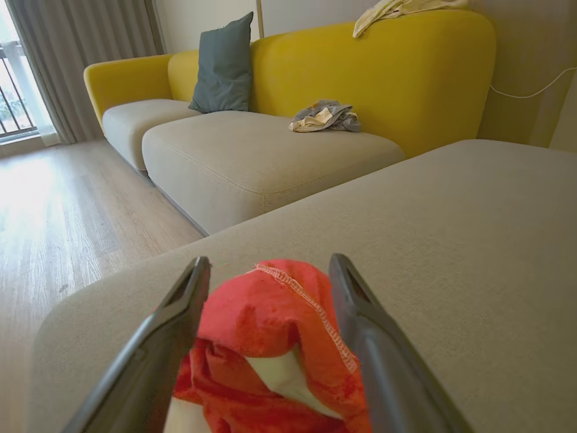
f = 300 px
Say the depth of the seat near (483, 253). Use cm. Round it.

Approximately 39 cm

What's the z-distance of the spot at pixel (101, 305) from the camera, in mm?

Approximately 362 mm

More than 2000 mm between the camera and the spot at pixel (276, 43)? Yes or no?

No

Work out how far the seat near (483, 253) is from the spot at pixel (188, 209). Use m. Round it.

Approximately 0.88 m

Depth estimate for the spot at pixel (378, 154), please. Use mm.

Approximately 812 mm

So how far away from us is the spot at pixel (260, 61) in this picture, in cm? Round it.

Approximately 134 cm

